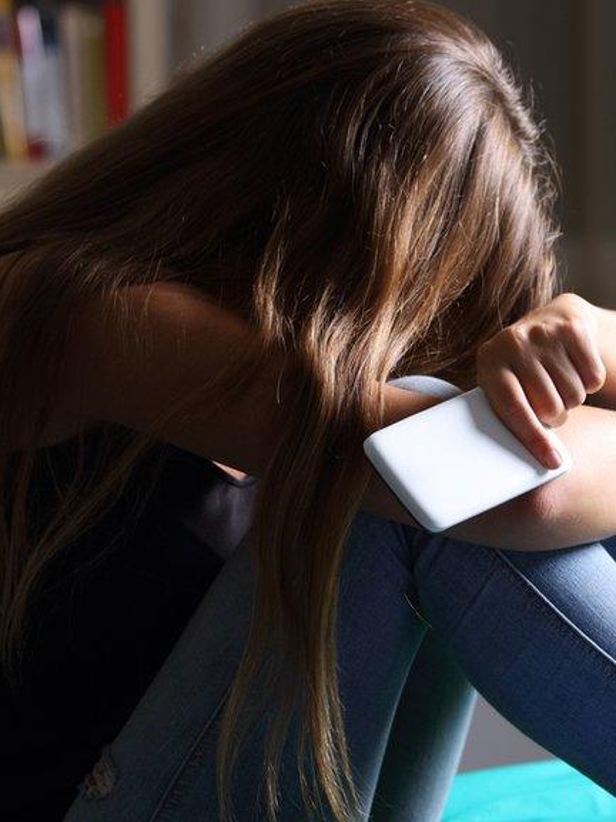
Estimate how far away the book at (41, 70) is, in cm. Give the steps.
Edge pixels: (35, 3), (51, 159)
True span ~ 17.2 cm
Span in pixels = sqrt((51 - 35)**2 + (159 - 3)**2) = 157 px
Focal length ~ 3500 px
Depth = focal length * true span / span in pixels = 3500 * 17.2 / 157 = 383.4 cm
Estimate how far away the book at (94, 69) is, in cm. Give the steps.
Edge pixels: (93, 13), (94, 138)
True span ~ 13.8 cm
Span in pixels = sqrt((94 - 93)**2 + (138 - 13)**2) = 125 px
Depth = focal length * true span / span in pixels = 3500 * 13.8 / 125 = 386.4 cm
